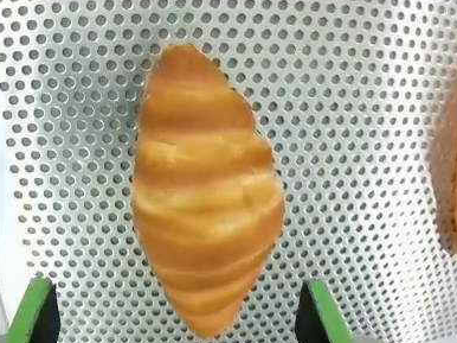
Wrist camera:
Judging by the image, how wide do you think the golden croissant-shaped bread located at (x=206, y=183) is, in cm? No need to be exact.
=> Somewhere near 6 centimetres.
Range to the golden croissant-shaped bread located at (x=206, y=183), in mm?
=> It's 167 millimetres away.
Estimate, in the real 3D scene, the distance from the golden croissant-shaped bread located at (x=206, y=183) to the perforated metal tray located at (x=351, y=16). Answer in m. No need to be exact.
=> approx 0.11 metres
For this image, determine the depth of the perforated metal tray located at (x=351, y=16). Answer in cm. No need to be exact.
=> Its depth is about 19 centimetres.
